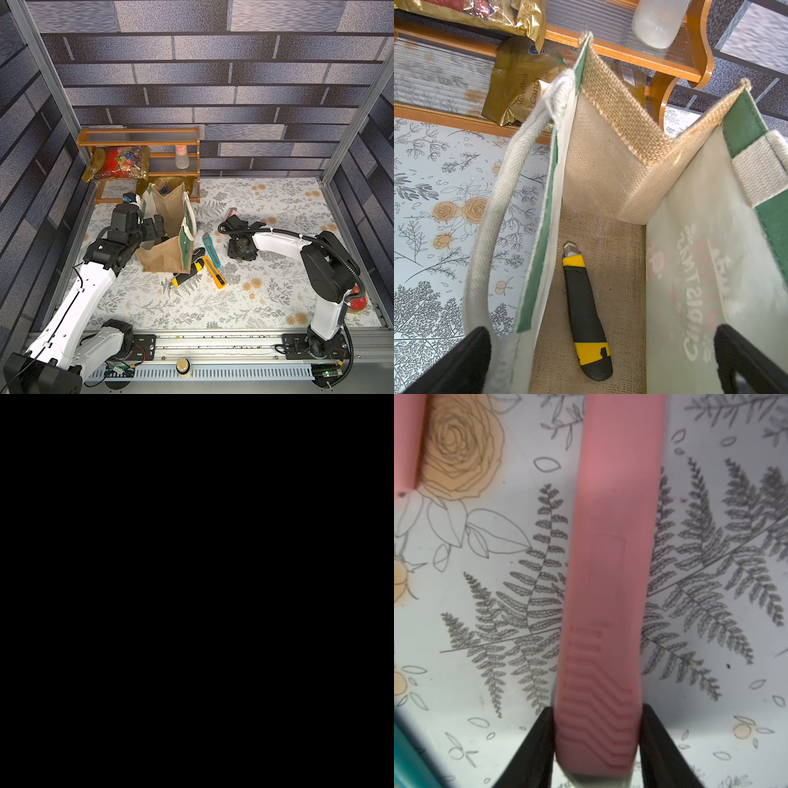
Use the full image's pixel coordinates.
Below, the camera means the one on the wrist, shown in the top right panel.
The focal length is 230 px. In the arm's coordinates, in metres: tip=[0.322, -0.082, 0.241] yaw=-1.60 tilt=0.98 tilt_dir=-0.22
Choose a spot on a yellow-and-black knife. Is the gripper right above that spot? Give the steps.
Yellow-and-black knife: at (587, 321)
Going straight down, the gripper lands at: (551, 335)
Error right in the picture ≈ 0.041 m
Error up in the picture ≈ 0.014 m
Picture right, in the arm's axes = (cos(yaw), sin(yaw)) = (cos(-1.60), sin(-1.60)) = (-0.029, -1.000)
Picture up, in the arm's axes = (-sin(yaw), cos(yaw)) = (1.000, -0.029)
Move = error right · picture right + error up · picture up = 0.041 · (-0.029, -1.000) + 0.014 · (1.000, -0.029) = (0.013, -0.041) m
New position = tip + move = (0.322, -0.082) + (0.013, -0.041) = (0.335, -0.123) m
Length of the move = √(0.013² + (-0.041)²) = 0.043 m
Lined up (within 0.02 m)? 0.043 ≥ 0.02, so no
